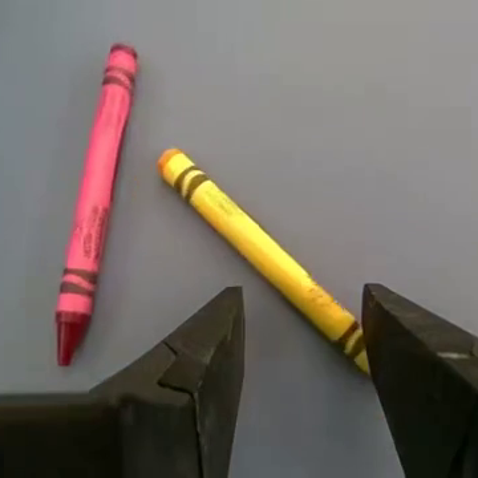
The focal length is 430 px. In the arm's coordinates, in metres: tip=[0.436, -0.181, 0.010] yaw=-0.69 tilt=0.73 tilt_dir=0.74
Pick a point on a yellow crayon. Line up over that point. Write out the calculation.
Yellow crayon: pixel (259, 252)
Going straight down, the gripper lands at: (294, 314)
Offset right in the picture ≈ -0.009 m
Offset up in the picture ≈ 0.016 m
Picture right, in the arm's axes = (cos(yaw), sin(yaw)) = (cos(-0.69), sin(-0.69)) = (0.771, -0.637)
Picture up, in the arm's axes = (-sin(yaw), cos(yaw)) = (0.637, 0.771)
Move = offset right · picture right + offset up · picture up = -0.009 · (0.771, -0.637) + 0.016 · (0.637, 0.771) = (0.003, 0.018) m
Goal = tip + move = (0.436, -0.181) + (0.003, 0.018) = (0.439, -0.163) m
Distance to move = √(0.003² + 0.018²) = 0.018 m
Lined up before moving (within 0.02 m)? 0.018 < 0.02, so yes
